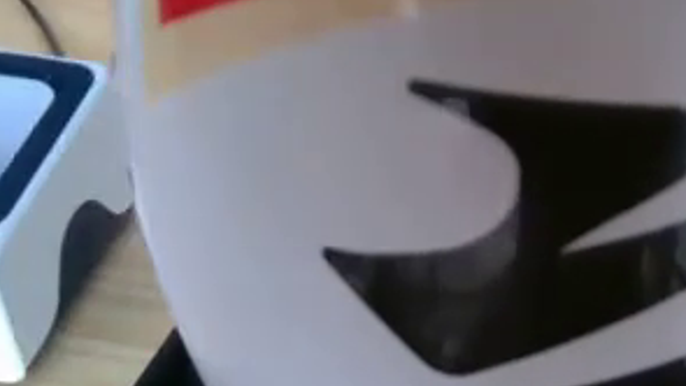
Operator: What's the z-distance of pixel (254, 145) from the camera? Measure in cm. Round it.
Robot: 6
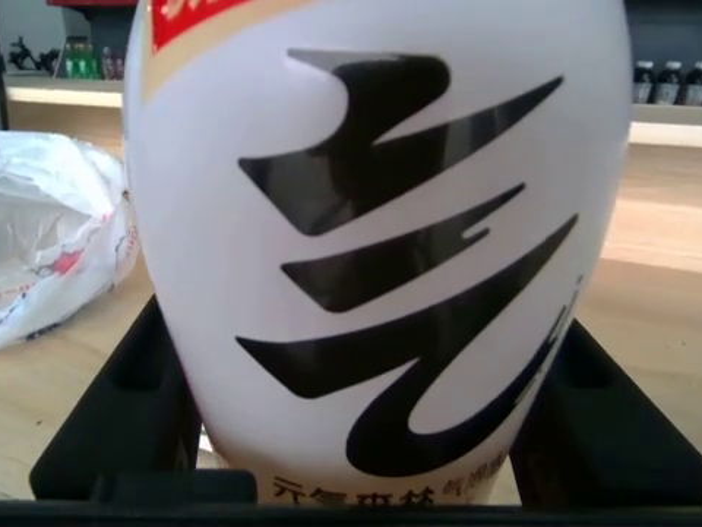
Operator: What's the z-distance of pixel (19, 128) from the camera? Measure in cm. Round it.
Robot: 69
